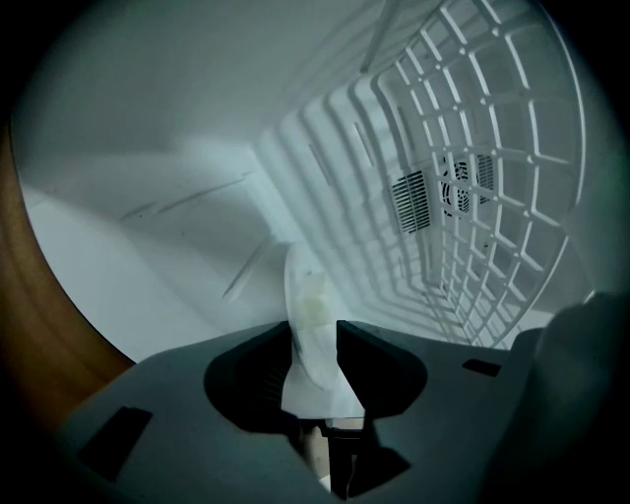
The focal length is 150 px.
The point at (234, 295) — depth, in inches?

3.6

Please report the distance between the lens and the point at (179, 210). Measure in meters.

0.073

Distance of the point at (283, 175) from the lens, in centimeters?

17.9

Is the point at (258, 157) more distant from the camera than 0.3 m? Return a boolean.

false

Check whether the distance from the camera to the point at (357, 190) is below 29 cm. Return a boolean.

true

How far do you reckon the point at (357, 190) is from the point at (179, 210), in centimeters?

19.3

